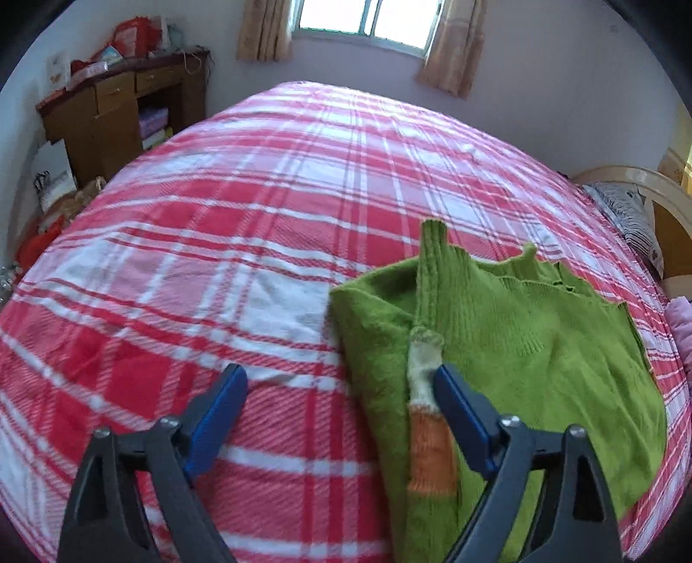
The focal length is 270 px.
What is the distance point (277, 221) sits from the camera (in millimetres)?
188

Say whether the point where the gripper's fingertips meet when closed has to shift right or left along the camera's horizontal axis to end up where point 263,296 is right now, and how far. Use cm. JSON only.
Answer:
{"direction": "left", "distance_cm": 4.1}

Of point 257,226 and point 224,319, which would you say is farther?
point 257,226

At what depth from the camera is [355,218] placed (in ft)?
0.693

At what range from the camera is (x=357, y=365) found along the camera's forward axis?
125mm

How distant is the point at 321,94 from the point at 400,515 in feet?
3.036

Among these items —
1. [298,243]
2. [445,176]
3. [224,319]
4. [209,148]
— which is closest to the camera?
[224,319]

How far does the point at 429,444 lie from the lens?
88mm

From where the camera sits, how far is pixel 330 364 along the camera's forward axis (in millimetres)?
130

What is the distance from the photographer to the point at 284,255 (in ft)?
0.547

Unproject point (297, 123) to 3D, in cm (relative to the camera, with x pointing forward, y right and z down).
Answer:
(37.0, -6.6, -28.4)

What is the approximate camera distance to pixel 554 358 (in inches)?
5.92

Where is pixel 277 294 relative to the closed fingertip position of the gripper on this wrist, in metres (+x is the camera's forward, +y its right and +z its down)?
(0.017, -0.034, -0.035)

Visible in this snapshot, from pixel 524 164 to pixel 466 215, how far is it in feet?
2.541

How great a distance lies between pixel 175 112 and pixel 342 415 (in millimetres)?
2025

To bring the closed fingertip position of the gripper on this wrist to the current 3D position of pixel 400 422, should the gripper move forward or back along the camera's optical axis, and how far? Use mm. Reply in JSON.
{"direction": "back", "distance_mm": 34}

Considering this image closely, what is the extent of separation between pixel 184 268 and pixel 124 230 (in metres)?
0.079

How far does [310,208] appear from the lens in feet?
0.676

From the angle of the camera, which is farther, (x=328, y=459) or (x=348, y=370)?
(x=348, y=370)

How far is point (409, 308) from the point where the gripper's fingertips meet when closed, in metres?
0.058

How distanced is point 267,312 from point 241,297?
1.7cm

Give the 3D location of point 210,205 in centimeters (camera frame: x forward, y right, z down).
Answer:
(18.5, -10.1, -7.0)

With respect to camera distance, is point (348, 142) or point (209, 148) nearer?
point (209, 148)

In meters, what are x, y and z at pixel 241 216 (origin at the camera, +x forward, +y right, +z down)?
(0.183, -0.072, -0.059)

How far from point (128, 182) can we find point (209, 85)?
6.573ft

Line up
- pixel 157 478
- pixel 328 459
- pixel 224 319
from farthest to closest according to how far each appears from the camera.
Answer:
pixel 224 319, pixel 328 459, pixel 157 478

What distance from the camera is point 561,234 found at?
337mm
